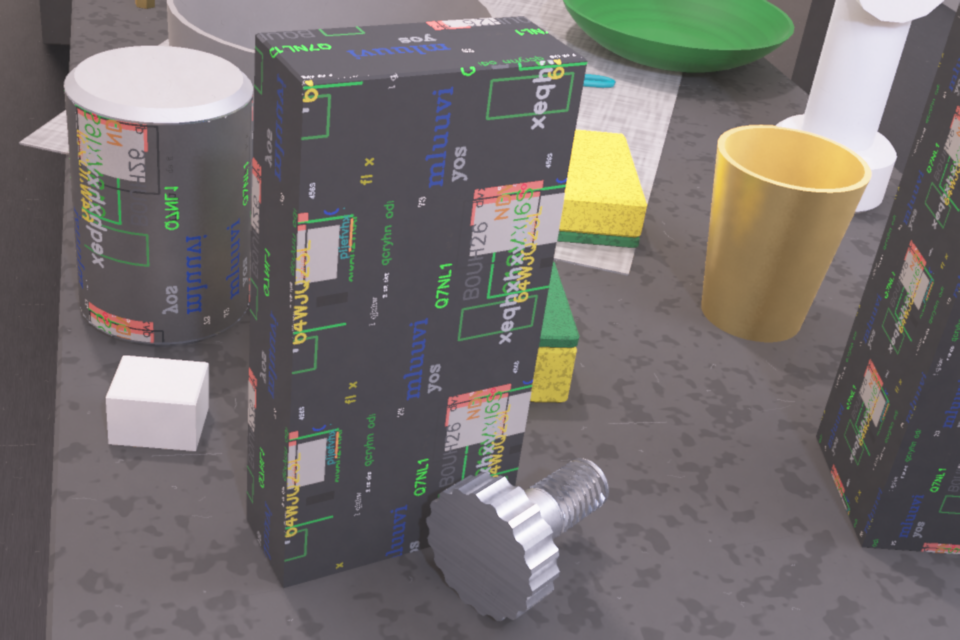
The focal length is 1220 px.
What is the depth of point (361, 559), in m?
0.425
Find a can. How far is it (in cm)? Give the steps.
Location: (161, 192)
Opposite edges: (158, 46), (158, 346)
Apparent span = 346 − 46 = 300 px
Physical span ≈ 12.6 cm
Depth = focal length × physical span ÷ apparent span = 1220 × 12.6 ÷ 300 = 51.2 cm
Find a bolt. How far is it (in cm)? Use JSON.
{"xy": [509, 535], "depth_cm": 39.0}
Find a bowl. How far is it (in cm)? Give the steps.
Location: (684, 29)
Opposite edges: (590, 36), (789, 36)
Apparent span = 789 − 590 = 199 px
Physical span ≈ 14.8 cm
Depth = focal length × physical span ÷ apparent span = 1220 × 14.8 ÷ 199 = 90.7 cm
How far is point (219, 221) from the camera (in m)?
0.503
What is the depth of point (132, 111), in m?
0.466
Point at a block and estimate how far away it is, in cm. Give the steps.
Location: (157, 403)
Opposite edges: (106, 399), (207, 407)
Apparent span = √((207 − 106)² + (407 − 399)²) = 101 px
Physical span ≈ 3.8 cm
Depth = focal length × physical span ÷ apparent span = 1220 × 3.8 ÷ 101 = 45.9 cm
